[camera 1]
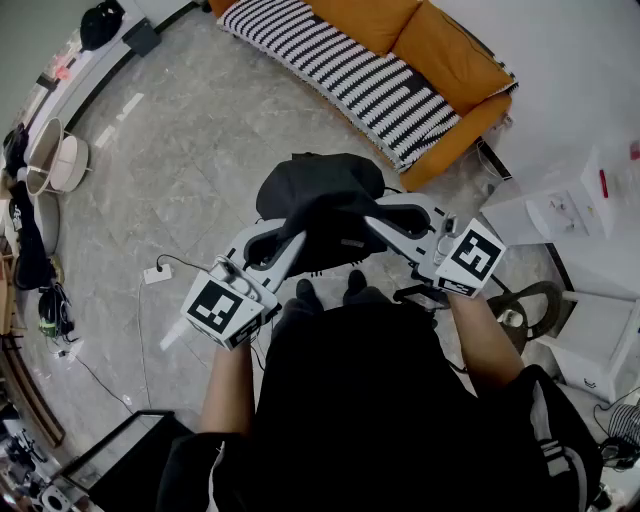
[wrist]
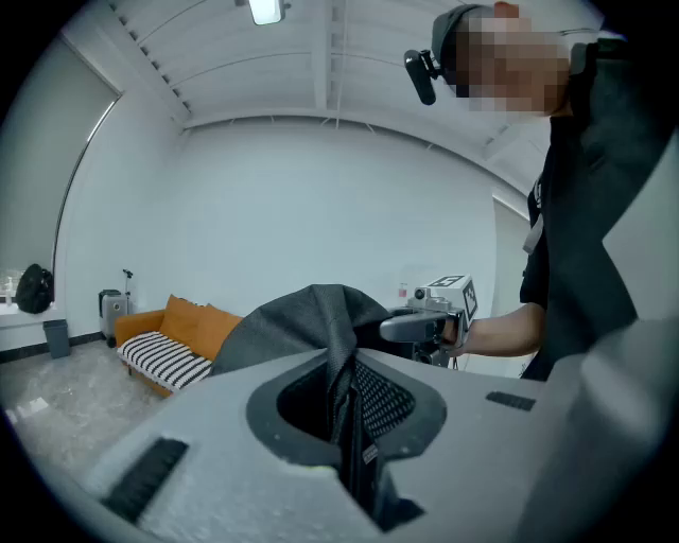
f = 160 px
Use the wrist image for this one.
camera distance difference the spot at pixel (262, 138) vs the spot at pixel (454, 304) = 3.7 feet.
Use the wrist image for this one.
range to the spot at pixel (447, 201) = 4.5 feet.
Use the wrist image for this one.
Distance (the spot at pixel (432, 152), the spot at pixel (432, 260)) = 4.1 feet.
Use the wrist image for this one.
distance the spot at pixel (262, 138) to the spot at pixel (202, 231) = 3.8 feet.
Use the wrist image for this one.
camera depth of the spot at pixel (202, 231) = 4.1 feet.
